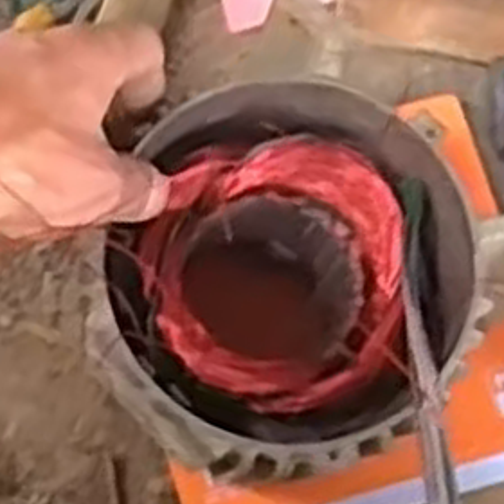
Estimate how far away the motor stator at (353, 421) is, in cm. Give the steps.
Opposite edges: (279, 81), (279, 481)
Actual size: about 18.8 cm
Apparent size = 481 - 81 = 400 px
Focal length: about 1290 px
Distance from the camera = focal length * actual size / apparent size = 1290 * 18.8 / 400 = 60.6 cm
